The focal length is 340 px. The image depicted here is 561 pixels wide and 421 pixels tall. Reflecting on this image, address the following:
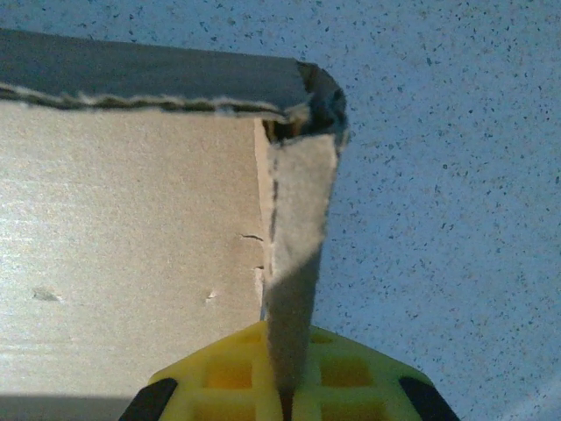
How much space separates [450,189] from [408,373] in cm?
19.1

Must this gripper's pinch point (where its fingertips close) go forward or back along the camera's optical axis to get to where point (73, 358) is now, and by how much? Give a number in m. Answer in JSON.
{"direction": "forward", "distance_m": 0.076}

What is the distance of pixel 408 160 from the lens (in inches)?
8.51

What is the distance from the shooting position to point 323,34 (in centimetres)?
19.2

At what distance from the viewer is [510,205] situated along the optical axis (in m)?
0.24

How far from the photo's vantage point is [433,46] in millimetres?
210

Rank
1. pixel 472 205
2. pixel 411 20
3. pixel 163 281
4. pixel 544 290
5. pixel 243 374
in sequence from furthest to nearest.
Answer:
pixel 544 290
pixel 472 205
pixel 411 20
pixel 163 281
pixel 243 374

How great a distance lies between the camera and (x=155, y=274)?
149 mm

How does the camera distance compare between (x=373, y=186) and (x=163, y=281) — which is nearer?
(x=163, y=281)

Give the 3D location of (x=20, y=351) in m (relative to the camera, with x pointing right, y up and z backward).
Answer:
(-0.128, -0.067, -0.166)

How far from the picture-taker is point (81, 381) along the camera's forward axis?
0.17 m

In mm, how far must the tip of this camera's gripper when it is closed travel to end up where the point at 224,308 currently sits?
70

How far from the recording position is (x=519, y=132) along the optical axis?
235mm

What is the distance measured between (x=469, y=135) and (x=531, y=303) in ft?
0.47

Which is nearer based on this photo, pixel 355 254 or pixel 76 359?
pixel 76 359

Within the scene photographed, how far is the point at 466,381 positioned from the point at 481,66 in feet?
0.73

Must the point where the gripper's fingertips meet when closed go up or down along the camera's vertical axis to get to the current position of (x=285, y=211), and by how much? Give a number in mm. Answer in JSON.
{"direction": "up", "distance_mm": 35}

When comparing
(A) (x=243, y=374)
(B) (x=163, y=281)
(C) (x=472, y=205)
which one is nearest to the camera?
(A) (x=243, y=374)

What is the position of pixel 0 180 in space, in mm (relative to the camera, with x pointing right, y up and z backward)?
(-108, 13, -131)

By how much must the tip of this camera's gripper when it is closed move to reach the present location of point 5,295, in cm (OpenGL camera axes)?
(-12.6, -0.2, -6.0)

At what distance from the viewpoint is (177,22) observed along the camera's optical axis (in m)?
0.17

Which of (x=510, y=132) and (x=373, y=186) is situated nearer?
(x=373, y=186)

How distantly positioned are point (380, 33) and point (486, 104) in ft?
0.29

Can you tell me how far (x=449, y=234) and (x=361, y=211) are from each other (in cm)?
6.9

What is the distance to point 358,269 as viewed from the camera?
0.22m

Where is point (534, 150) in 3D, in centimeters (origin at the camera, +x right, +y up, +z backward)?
(17.9, 4.5, -24.0)
